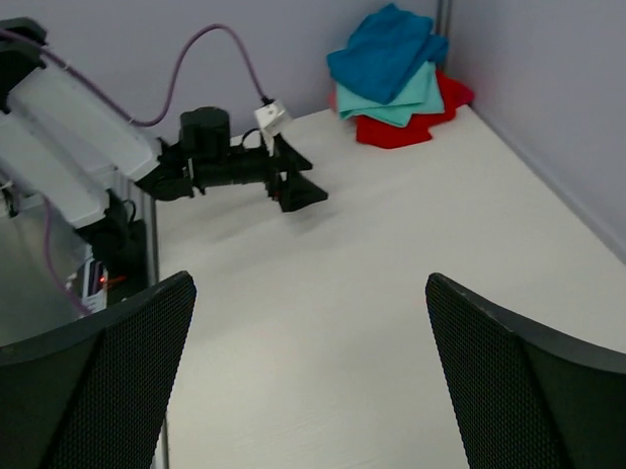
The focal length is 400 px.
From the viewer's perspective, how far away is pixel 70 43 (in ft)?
2.312

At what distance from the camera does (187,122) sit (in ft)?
1.847

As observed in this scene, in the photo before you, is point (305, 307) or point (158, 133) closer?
point (305, 307)

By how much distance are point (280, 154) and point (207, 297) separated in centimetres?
26.1

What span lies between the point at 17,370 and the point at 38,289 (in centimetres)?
78.9

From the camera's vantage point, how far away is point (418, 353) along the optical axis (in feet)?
1.787

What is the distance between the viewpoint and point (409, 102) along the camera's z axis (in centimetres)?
77.3

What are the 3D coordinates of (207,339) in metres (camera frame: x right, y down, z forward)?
(-0.161, 0.160, 0.604)

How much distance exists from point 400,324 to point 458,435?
157 millimetres

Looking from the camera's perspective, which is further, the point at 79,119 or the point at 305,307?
the point at 305,307

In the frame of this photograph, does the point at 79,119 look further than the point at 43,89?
Yes

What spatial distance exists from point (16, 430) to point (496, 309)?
0.352 feet

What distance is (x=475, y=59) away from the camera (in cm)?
82.2

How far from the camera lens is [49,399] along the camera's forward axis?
0.228ft

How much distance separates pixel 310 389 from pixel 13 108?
1.657ft

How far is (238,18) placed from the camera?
755 millimetres

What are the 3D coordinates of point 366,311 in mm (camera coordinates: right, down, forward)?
(80, 115, 594)

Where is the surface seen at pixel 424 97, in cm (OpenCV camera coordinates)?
(21.9, -26.8, 77.2)

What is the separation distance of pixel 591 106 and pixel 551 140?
0.106 m

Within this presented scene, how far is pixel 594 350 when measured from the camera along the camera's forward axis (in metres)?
0.081

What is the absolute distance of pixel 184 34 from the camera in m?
0.750

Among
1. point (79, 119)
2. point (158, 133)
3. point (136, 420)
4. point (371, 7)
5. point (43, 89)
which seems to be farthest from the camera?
point (158, 133)

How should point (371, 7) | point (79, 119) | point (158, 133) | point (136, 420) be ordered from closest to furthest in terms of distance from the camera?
point (136, 420) → point (79, 119) → point (371, 7) → point (158, 133)
